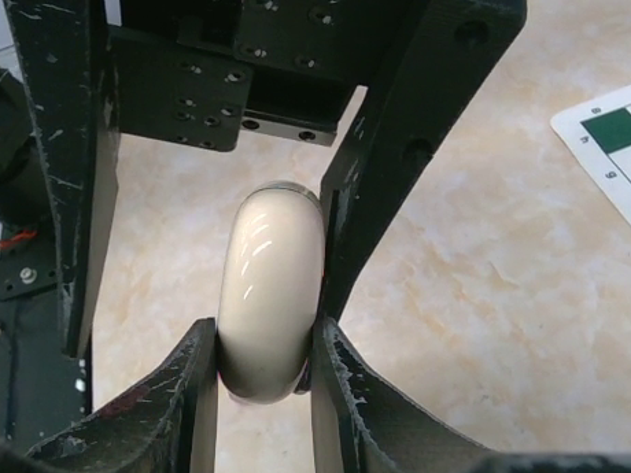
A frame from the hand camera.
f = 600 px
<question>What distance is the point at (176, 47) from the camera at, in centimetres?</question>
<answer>About 16.3 cm</answer>
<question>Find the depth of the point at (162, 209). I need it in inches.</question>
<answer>About 20.6 in</answer>
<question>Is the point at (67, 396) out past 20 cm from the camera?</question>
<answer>Yes</answer>
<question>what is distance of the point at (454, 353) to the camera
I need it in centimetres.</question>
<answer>About 39.1 cm</answer>
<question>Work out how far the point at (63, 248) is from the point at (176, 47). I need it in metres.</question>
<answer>About 0.063 m</answer>
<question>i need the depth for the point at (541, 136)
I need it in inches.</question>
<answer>About 18.9 in</answer>
